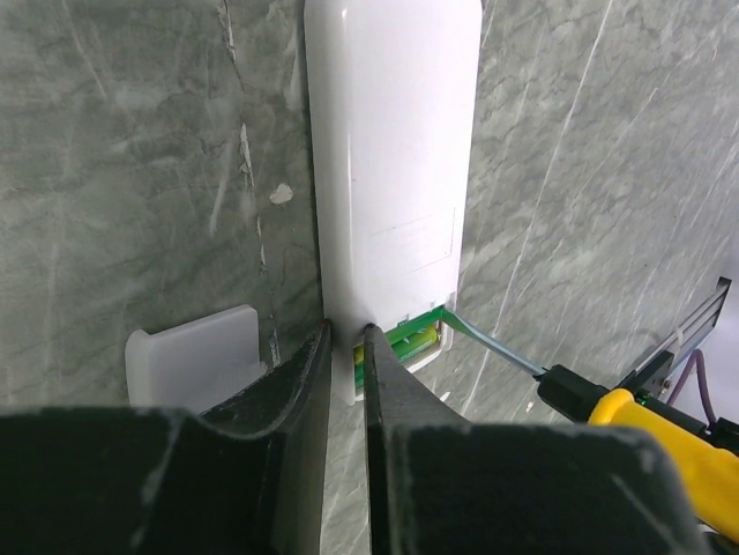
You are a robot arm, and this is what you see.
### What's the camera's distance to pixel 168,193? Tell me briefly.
109 mm from the camera.

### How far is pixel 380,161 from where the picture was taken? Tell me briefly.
Estimated at 127 mm.

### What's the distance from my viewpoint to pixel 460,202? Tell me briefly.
155 mm from the camera.

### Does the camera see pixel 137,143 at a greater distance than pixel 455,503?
yes

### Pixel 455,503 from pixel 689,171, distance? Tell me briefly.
Somewhere around 413 mm.

